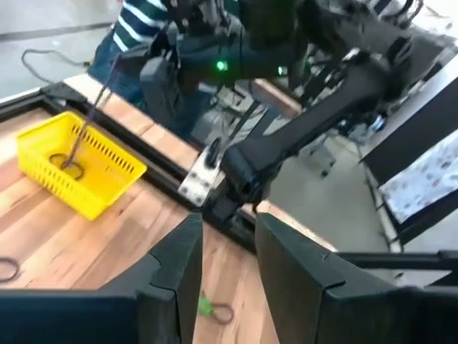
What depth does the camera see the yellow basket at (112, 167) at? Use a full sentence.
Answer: The yellow basket has a depth from the camera of 49.8 cm.
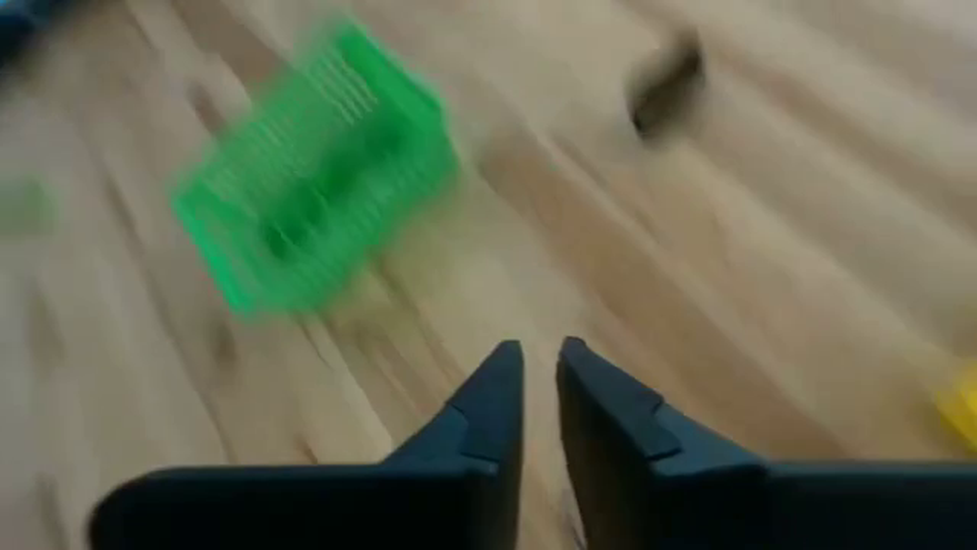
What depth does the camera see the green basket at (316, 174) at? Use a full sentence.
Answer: The green basket has a depth from the camera of 33.2 cm.
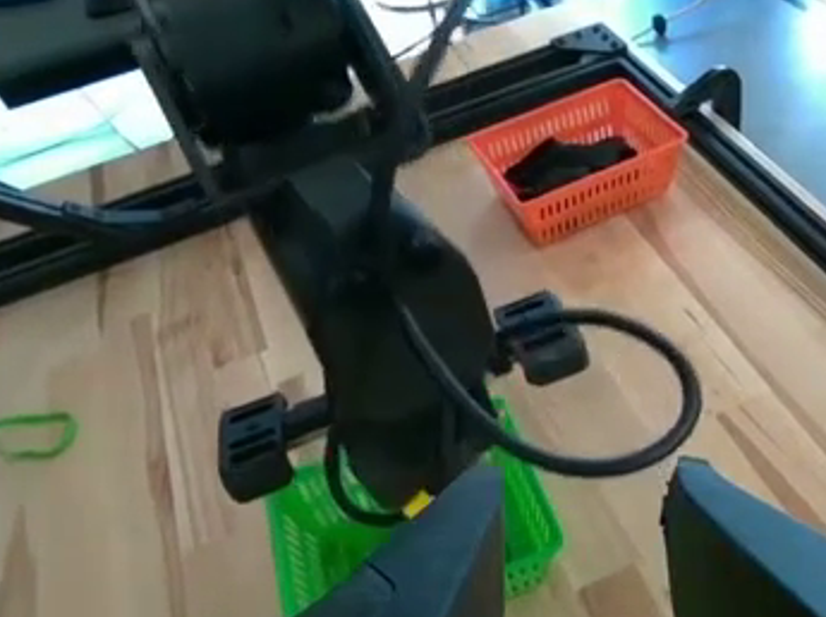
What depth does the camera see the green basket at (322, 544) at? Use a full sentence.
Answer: The green basket has a depth from the camera of 48.4 cm.
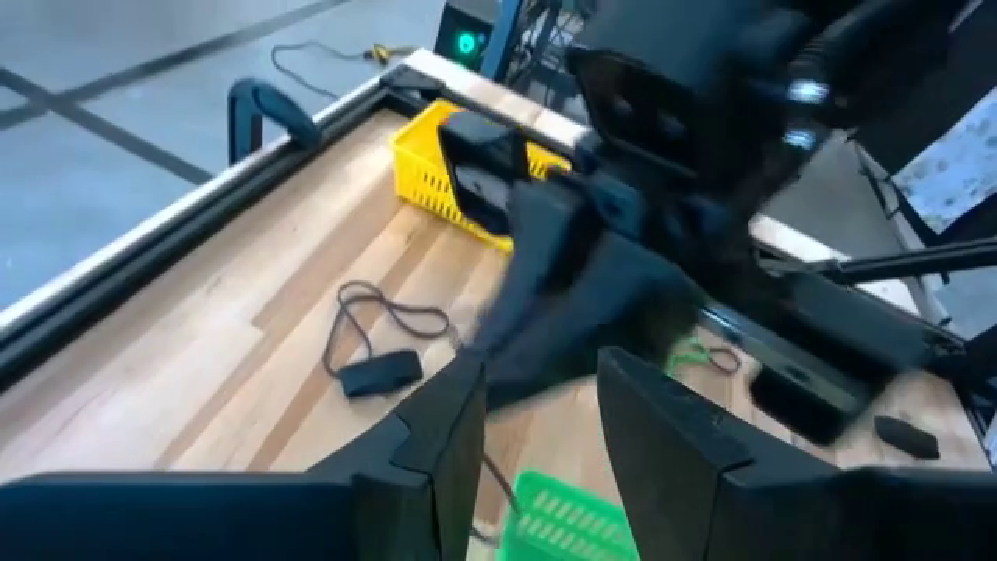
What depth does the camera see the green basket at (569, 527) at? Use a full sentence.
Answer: The green basket at (569, 527) has a depth from the camera of 28.7 cm.
